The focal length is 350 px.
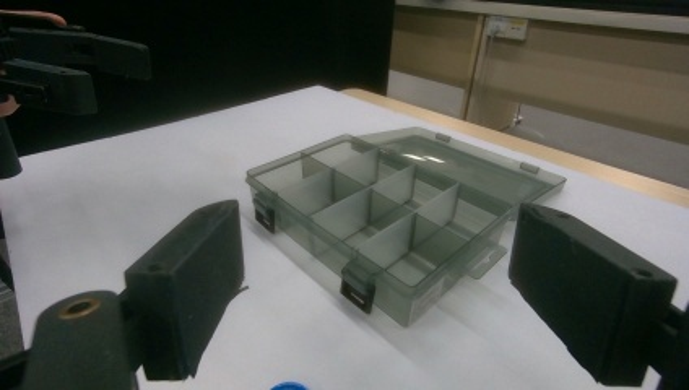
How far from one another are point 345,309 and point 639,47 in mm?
1428

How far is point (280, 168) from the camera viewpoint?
1.144 ft

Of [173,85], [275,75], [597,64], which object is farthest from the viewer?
[597,64]

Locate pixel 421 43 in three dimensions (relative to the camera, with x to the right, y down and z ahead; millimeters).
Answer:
(411, -801, 1859)

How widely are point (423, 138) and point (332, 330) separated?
1.027 ft

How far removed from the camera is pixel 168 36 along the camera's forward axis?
1.835ft

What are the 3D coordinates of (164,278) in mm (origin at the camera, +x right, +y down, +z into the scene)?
(-31, 14, 61)

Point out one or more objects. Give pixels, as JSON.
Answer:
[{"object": "blue ring", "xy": [288, 385]}, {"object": "box", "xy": [390, 213]}]

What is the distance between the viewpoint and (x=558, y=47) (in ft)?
4.362

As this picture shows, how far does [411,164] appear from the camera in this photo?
335mm

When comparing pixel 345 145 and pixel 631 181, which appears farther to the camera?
pixel 631 181

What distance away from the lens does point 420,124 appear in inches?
21.17

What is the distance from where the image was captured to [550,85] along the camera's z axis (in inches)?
55.19

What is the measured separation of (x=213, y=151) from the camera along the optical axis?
45.7cm

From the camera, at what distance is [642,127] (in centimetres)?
121.4

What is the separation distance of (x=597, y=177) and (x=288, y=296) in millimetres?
380

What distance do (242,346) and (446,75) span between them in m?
1.858

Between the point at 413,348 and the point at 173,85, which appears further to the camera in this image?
the point at 173,85
